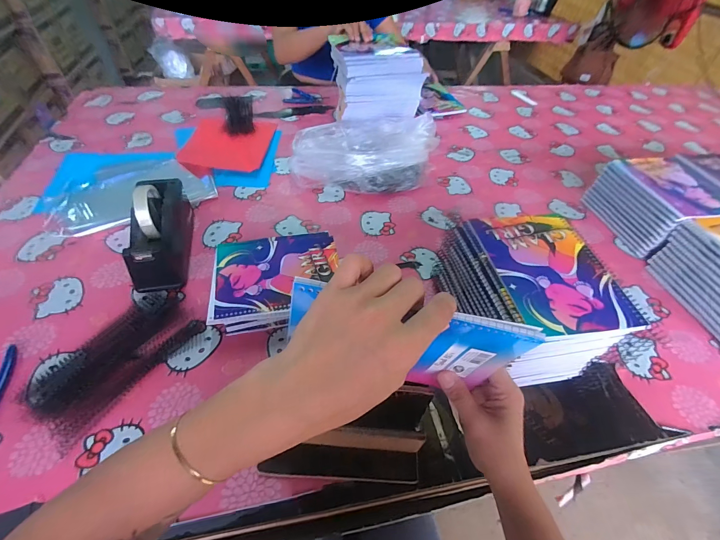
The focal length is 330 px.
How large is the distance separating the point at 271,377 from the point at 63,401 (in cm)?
41.7

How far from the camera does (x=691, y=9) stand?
152.7 cm

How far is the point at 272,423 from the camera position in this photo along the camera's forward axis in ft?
0.668

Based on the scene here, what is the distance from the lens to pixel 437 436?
0.448m

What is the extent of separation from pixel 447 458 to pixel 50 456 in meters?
0.486

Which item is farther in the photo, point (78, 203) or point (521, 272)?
point (78, 203)

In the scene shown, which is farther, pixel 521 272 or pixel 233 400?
pixel 521 272

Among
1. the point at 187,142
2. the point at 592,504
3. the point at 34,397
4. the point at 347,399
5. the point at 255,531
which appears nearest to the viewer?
the point at 347,399

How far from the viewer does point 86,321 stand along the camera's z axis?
1.710 feet

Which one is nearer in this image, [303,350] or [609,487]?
[303,350]

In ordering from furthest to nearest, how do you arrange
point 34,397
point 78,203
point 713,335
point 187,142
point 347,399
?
point 187,142
point 78,203
point 713,335
point 34,397
point 347,399

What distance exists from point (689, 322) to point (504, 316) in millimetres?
479

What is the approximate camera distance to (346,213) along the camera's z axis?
2.468 feet

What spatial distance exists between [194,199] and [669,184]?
1.024m

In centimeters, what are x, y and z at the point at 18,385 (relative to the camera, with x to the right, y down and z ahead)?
(-46.4, 15.7, 45.4)

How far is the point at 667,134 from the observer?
1.149m

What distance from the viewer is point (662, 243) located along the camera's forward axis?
0.661 m

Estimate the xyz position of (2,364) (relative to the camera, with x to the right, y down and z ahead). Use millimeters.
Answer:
(-504, 133, 472)

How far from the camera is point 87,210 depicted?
2.208 ft

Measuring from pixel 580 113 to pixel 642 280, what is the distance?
83.9cm

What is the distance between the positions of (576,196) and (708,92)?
119.2 centimetres

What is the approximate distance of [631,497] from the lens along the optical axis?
123.1 centimetres

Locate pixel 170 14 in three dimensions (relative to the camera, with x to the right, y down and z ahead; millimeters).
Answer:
(-981, -1320, 1731)
